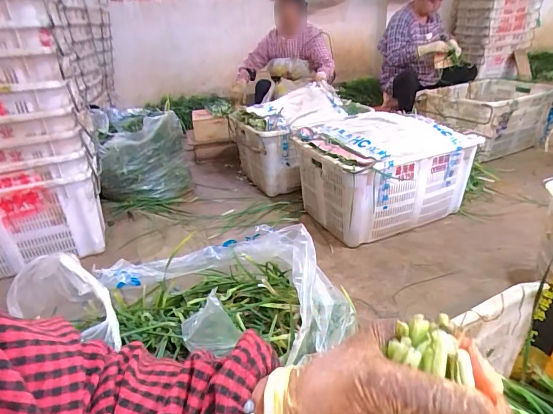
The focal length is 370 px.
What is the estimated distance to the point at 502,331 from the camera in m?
0.742

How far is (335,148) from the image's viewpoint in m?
1.527

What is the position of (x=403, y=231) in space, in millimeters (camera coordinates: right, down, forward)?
(550, 107, 1621)

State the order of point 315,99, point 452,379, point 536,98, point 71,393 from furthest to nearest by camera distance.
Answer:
point 536,98, point 315,99, point 71,393, point 452,379

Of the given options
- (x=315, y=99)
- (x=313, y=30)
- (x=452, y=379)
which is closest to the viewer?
(x=452, y=379)

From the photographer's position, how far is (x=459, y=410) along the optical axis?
20.2 cm

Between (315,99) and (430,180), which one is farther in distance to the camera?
(315,99)

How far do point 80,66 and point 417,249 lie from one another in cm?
211.7

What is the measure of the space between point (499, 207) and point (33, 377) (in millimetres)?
2057

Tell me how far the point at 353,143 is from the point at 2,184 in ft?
4.251

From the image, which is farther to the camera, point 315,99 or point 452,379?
point 315,99

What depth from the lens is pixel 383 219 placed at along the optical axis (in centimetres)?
153.2

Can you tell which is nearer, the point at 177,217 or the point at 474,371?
the point at 474,371

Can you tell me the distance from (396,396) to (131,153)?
73.63 inches

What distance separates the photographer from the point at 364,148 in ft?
4.703

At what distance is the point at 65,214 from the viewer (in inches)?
57.18

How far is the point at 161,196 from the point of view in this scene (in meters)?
2.011

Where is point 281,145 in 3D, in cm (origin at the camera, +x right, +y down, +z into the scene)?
(2.7, -31.6, 191.3)

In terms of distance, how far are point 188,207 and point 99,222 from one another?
481 mm

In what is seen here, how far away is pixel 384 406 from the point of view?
0.682ft

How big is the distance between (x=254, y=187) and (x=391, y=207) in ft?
2.838

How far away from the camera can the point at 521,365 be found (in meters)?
0.791

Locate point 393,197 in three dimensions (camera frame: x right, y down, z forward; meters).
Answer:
(0.465, -0.039, 1.487)
